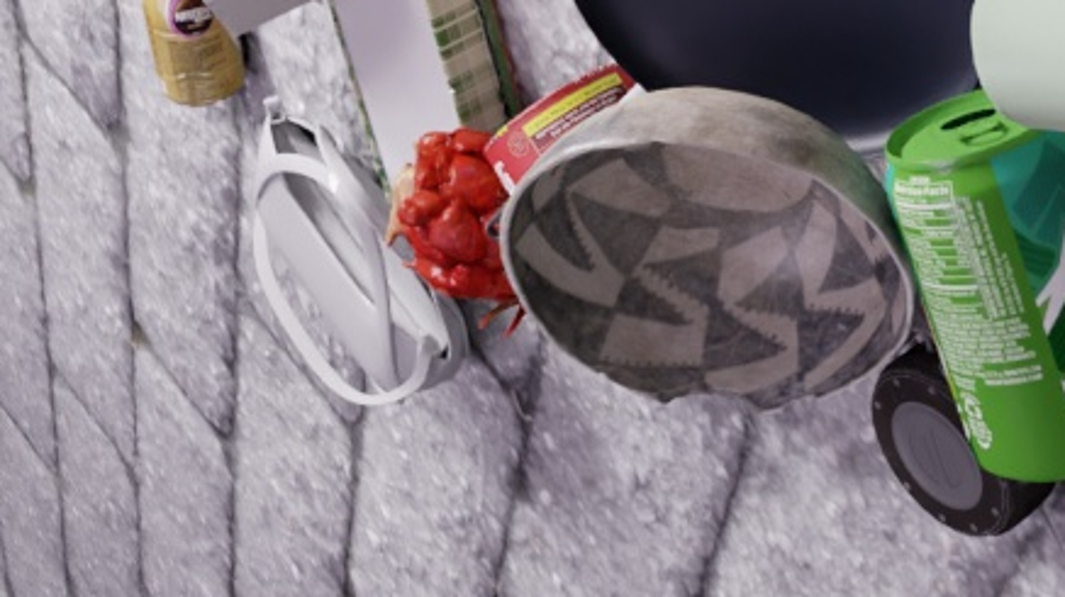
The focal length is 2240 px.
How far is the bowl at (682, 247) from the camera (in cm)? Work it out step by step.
Endpoints: (501, 250), (905, 250)
Actual span ≈ 17.5 cm
Apparent span = 905 - 501 = 404 px
Depth = focal length × actual span / apparent span = 2240 × 17.5 / 404 = 97.0 cm
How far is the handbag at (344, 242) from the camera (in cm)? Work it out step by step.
Endpoints: (269, 102), (447, 376)
Actual span ≈ 20.0 cm
Apparent span = √((447 - 269)² + (376 - 102)²) = 327 px
Depth = focal length × actual span / apparent span = 2240 × 20.0 / 327 = 137.0 cm
